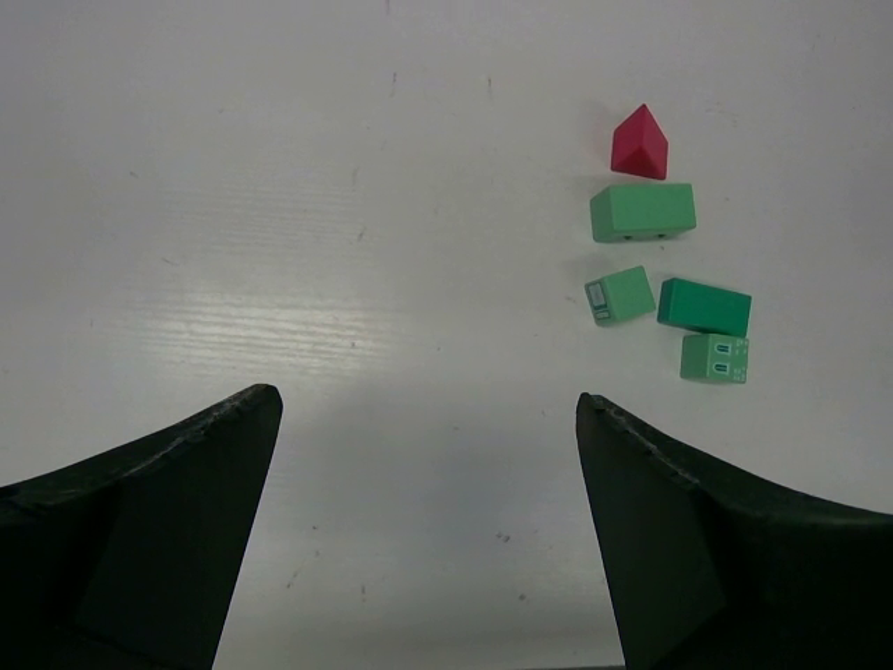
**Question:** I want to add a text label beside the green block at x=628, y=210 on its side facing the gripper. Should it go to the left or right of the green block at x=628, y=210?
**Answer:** left

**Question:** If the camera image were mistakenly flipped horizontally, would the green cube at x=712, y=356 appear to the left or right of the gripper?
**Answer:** left

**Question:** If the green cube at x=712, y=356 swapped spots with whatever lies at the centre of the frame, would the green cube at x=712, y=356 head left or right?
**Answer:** left

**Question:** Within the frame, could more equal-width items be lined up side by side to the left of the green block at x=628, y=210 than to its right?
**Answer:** yes

